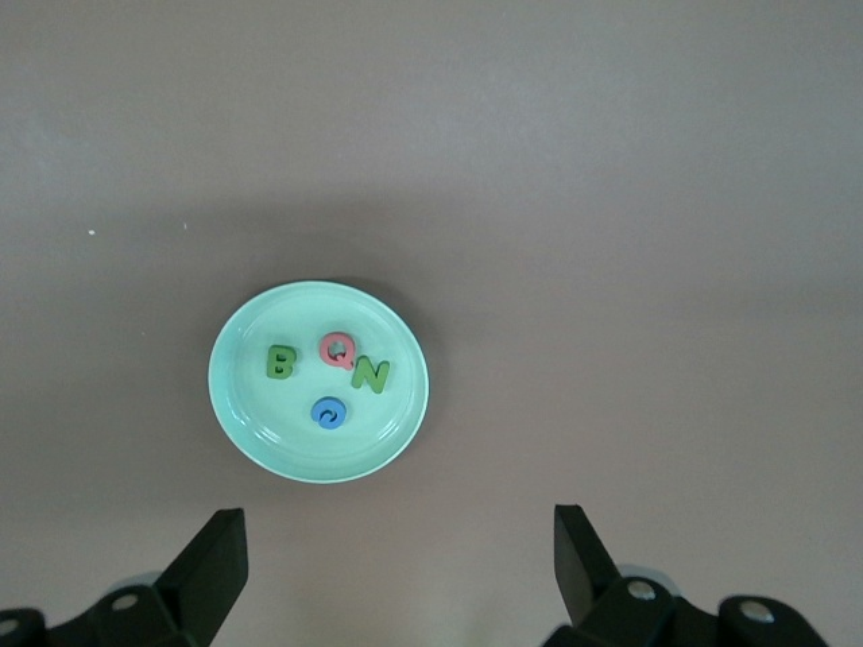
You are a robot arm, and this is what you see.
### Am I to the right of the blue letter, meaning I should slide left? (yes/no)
yes

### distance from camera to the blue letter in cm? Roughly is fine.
Somewhere near 50 centimeters.

